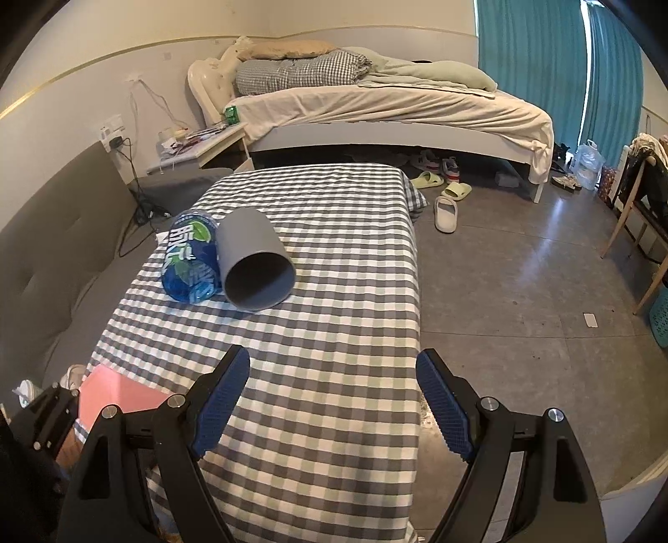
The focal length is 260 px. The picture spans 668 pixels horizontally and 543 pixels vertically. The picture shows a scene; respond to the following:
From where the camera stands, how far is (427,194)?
1.32 metres

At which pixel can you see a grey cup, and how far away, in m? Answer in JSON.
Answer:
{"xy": [255, 262], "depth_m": 0.293}

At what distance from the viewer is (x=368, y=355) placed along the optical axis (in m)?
0.21

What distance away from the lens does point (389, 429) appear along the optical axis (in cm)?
16.5

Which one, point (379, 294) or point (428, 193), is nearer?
point (379, 294)

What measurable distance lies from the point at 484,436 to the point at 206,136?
4.799 feet

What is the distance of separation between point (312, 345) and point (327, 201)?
0.24m

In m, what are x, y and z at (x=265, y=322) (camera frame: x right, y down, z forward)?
(-0.067, 0.041, 0.244)

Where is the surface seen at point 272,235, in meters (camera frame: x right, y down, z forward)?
(-0.059, -0.044, 0.243)

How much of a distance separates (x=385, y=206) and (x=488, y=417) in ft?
1.10

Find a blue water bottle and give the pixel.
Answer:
[190,260]

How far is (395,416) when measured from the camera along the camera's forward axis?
6.75 inches

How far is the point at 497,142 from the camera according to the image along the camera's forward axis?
3.401 feet

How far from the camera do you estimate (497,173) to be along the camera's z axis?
4.417 feet

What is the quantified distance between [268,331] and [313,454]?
12.2 cm

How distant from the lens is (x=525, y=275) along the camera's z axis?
869mm

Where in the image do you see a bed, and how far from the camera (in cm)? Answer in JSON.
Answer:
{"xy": [397, 108], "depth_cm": 109.2}

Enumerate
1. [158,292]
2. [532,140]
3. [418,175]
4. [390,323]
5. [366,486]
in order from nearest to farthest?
1. [366,486]
2. [390,323]
3. [158,292]
4. [532,140]
5. [418,175]

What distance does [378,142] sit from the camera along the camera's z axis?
1.24 m

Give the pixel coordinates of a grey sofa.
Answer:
(50, 259)

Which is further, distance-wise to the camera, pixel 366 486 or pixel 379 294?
pixel 379 294
